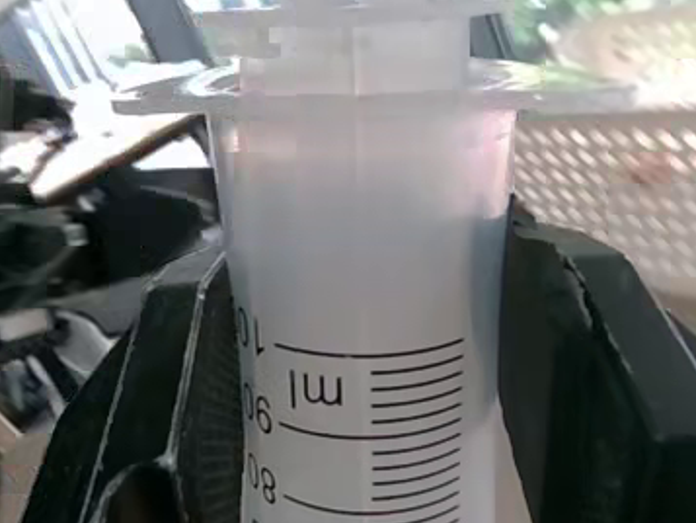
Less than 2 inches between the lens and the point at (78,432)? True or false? false
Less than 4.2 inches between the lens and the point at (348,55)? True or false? true
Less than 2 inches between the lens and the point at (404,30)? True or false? false
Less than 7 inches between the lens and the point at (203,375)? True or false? true
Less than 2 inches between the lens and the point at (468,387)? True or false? false
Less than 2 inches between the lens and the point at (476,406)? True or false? false
